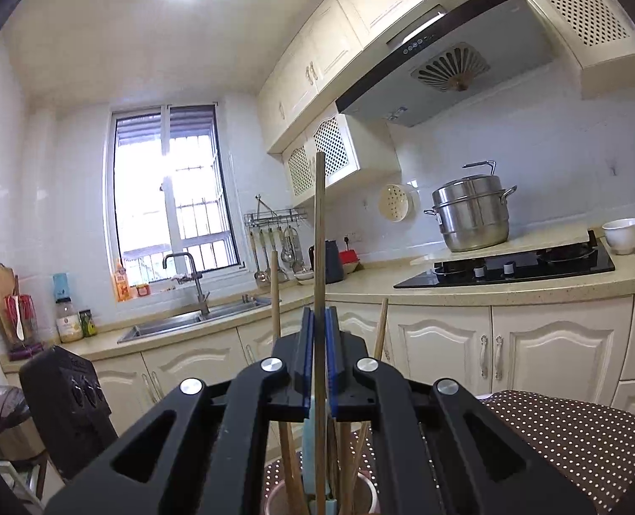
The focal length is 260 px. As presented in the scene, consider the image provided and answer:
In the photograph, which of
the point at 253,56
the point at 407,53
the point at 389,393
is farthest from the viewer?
the point at 253,56

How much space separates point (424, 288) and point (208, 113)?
1.971m

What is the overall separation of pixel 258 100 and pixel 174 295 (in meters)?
1.592

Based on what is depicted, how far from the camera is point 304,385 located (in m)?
0.080

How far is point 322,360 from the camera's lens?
0.123 meters

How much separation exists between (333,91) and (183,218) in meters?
1.234

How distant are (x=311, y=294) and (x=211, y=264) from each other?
80.9 cm

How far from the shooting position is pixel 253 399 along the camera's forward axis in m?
0.064

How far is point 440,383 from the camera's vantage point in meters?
0.067

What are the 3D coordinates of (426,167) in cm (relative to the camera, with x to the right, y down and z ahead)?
(57.2, -47.1, 122.3)

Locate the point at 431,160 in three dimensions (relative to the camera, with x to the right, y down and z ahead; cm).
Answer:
(59.3, -49.8, 118.3)

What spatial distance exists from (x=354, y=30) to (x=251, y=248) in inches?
55.84

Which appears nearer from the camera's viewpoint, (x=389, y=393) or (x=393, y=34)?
(x=389, y=393)

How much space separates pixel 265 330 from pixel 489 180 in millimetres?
1047

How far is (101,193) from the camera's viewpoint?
3.854 feet

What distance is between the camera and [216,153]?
1.693 metres

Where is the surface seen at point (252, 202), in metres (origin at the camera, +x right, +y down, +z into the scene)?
(-0.447, -0.374, 1.710)

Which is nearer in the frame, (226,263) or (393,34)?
(393,34)

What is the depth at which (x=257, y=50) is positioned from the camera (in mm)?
1267

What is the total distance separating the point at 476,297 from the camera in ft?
1.889

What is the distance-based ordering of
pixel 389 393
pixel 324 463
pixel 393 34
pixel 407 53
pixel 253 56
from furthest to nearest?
pixel 253 56 → pixel 393 34 → pixel 407 53 → pixel 324 463 → pixel 389 393

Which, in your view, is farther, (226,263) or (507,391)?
(226,263)

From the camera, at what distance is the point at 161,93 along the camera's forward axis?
136.6 cm
